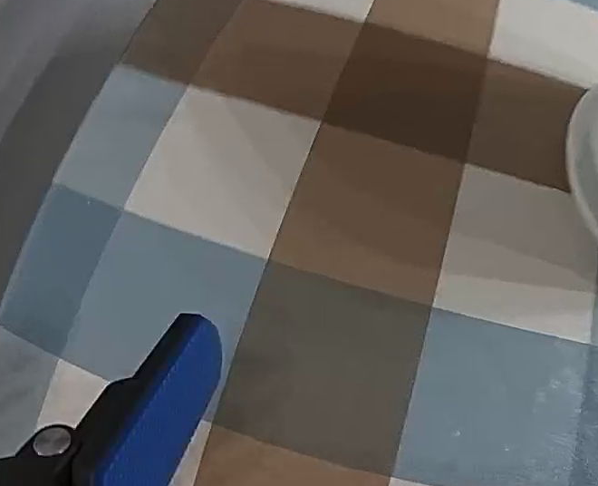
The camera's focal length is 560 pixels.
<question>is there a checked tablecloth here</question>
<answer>yes</answer>
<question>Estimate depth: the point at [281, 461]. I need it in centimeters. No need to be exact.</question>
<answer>approx. 18 cm</answer>
